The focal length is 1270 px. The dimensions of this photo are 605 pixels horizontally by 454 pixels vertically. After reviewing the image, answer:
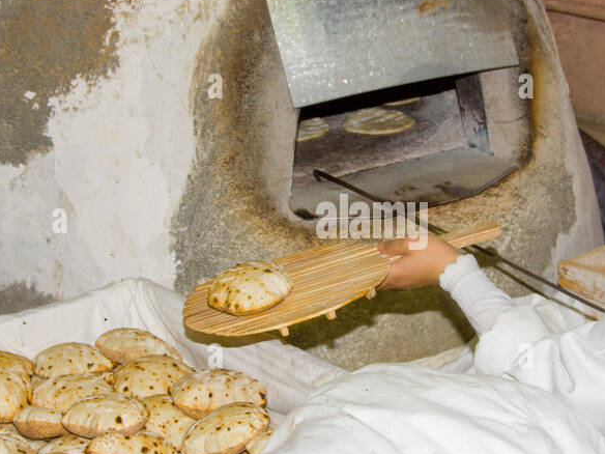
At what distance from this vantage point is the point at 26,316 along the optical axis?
300 cm

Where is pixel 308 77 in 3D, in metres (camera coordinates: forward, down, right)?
(3.51, -0.41, 0.02)

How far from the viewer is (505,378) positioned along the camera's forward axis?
214cm

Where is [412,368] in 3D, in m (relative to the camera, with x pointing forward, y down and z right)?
(2.17, 0.24, 0.19)

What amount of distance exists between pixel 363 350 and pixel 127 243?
755 mm

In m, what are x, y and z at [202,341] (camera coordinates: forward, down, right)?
(2.95, 0.26, -0.23)

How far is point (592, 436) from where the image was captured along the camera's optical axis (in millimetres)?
2087

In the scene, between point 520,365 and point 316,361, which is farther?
point 316,361

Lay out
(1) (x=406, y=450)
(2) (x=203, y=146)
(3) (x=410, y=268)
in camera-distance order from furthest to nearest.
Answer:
1. (2) (x=203, y=146)
2. (3) (x=410, y=268)
3. (1) (x=406, y=450)

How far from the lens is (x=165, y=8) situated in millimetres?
3513

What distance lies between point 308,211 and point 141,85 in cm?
58

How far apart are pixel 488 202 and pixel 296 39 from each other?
784mm

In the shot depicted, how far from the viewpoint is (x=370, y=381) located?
6.99 ft

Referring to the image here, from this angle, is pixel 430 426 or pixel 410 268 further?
pixel 410 268

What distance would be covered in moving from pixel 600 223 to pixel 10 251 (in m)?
1.93

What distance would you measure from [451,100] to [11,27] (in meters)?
1.57

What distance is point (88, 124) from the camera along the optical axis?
354cm

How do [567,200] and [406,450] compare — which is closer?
[406,450]

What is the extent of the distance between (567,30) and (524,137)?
3.01 meters

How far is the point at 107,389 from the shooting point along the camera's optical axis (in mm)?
2749

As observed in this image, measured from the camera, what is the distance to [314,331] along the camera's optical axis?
368cm

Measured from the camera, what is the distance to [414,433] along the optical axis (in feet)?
6.53

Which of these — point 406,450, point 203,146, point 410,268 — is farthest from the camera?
point 203,146
